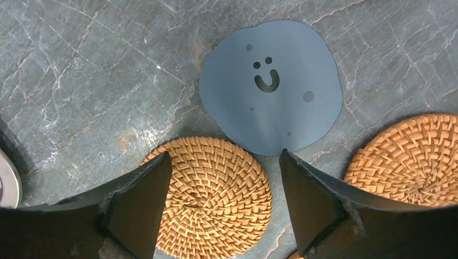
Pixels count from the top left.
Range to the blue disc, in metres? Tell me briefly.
0.147 metres or so.

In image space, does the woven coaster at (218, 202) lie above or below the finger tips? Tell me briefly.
In the picture, the woven coaster at (218, 202) is below the finger tips.

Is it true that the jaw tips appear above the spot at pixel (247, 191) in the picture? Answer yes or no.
Yes.

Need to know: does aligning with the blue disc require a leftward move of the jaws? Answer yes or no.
no

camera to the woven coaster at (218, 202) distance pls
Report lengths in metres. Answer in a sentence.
The depth is 0.158 metres.

